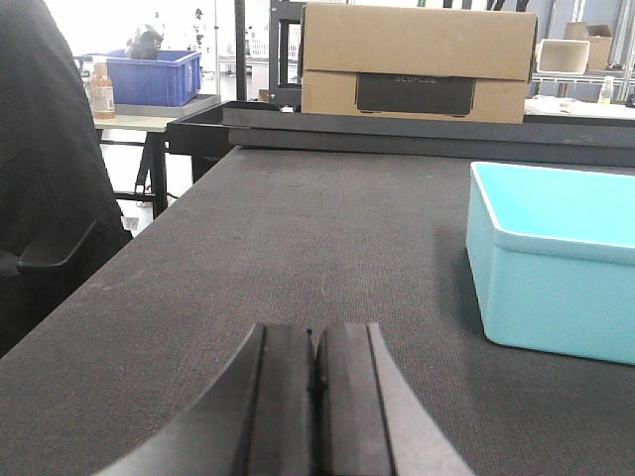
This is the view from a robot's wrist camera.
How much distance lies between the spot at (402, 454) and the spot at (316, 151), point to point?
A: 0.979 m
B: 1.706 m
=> A
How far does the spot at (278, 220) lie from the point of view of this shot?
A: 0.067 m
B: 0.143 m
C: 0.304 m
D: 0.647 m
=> D
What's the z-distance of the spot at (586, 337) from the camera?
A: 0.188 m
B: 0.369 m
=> B
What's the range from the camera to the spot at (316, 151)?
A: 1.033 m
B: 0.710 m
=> A
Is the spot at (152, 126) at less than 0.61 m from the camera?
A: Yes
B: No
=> B
